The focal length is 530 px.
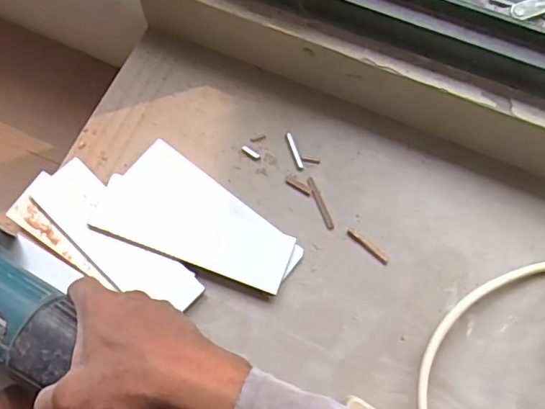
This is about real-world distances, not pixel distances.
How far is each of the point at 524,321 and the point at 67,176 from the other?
0.47 m

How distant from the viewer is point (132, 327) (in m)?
0.31

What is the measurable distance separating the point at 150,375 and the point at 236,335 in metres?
0.22

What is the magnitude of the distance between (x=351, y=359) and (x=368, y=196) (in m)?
0.16

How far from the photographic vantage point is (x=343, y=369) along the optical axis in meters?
0.49

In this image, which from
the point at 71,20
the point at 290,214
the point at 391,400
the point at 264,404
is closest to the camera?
the point at 264,404

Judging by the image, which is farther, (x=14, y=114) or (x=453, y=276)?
(x=14, y=114)

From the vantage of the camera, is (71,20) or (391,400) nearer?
(391,400)

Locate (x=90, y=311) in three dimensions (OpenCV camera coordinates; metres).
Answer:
(-0.111, 0.065, 0.324)

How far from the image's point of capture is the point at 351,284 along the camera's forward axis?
0.51 m

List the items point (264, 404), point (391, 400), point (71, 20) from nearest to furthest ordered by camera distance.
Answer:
1. point (264, 404)
2. point (391, 400)
3. point (71, 20)

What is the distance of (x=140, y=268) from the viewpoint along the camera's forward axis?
20.39 inches

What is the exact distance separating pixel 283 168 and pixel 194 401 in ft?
1.02

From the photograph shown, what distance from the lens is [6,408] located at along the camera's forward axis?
0.38 meters

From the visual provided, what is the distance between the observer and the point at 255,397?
0.28 meters

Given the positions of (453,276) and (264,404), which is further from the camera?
(453,276)

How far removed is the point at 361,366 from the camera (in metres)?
0.49

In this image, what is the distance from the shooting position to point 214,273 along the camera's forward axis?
1.691 ft

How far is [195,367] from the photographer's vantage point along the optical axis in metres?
0.29

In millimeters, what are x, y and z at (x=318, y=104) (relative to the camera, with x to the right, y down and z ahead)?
(50, -108, 574)

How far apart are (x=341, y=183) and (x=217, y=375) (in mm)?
301

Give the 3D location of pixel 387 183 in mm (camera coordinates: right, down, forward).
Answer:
(118, -21, 544)

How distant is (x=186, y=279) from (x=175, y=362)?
0.739 feet
